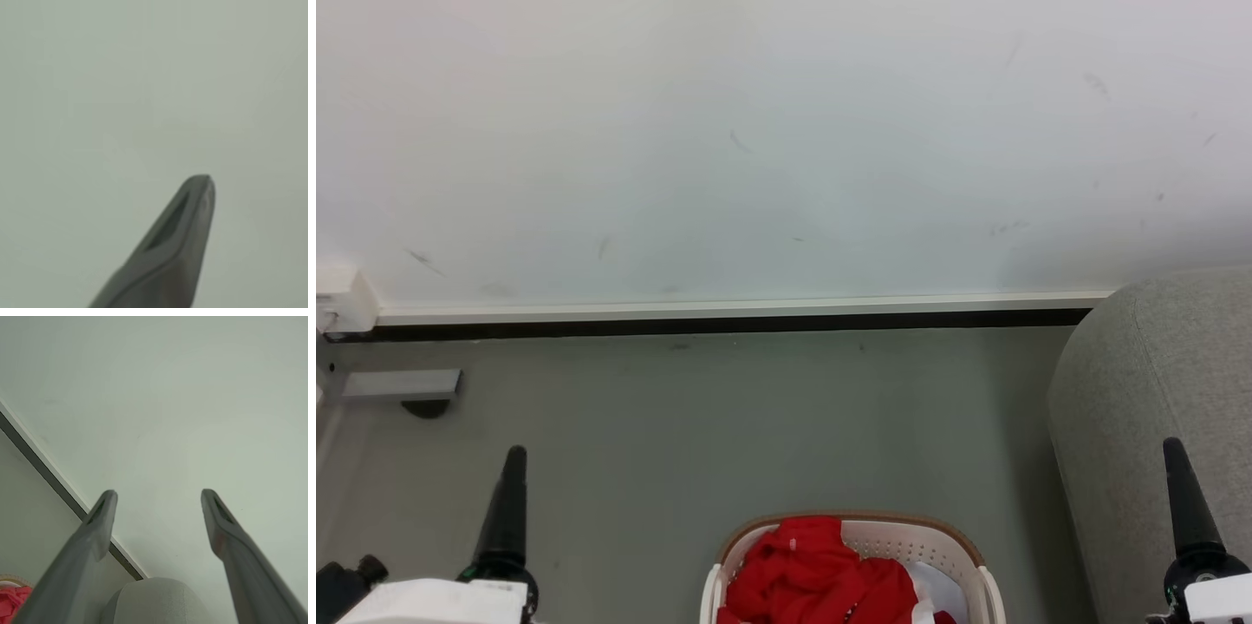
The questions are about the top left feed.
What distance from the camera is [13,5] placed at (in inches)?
27.05

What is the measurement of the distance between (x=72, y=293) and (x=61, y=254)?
10.1 centimetres

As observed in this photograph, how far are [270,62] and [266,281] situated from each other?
0.440 metres

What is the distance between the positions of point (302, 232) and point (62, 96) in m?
0.443

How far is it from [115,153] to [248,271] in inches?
12.87

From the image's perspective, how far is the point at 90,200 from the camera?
83.5 cm

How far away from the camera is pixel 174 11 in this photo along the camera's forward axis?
632mm

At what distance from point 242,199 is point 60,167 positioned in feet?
0.971

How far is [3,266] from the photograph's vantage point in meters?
0.969

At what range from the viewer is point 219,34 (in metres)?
0.630

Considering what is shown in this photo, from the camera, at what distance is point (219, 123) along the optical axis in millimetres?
699

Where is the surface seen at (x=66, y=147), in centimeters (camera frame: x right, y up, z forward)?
(-13.0, 1.0, 79.1)

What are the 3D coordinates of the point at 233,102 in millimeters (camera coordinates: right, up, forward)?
(114, 78, 675)

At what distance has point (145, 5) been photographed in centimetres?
63.8

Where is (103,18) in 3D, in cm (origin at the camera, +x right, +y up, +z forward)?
(-6.4, 18.2, 66.4)

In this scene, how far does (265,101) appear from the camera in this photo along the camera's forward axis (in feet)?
2.168

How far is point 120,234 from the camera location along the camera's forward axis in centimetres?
86.2
